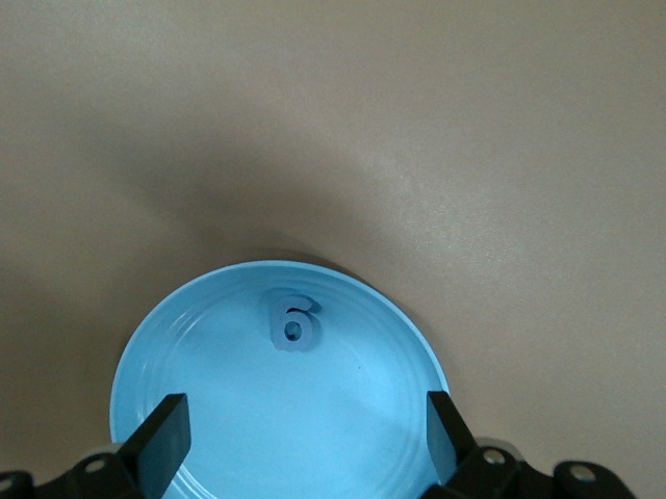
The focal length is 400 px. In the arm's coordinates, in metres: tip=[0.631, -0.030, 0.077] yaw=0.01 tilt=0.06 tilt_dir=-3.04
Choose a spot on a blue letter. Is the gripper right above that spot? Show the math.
Blue letter: at (292, 320)
Spot straight below the gripper: (323, 335)
Error right in the image ≈ -0.017 m
Error up in the image ≈ 0.011 m
Image right, in the arm's axes = (cos(yaw), sin(yaw)) = (cos(0.01), sin(0.01)) = (1.000, 0.010)
Image up, in the arm's axes = (-sin(yaw), cos(yaw)) = (-0.010, 1.000)
Move = error right * image right + error up * image up = -0.017 * (1.000, 0.010) + 0.011 * (-0.010, 1.000) = (-0.017, 0.011) m
Target = tip + move = (0.631, -0.030) + (-0.017, 0.011) = (0.614, -0.019) m
Length of the move = sqrt((-0.017)^2 + 0.011^2) = 0.02025 m
Lined up (within 0.02 m)? 0.02025 >= 0.02, so no
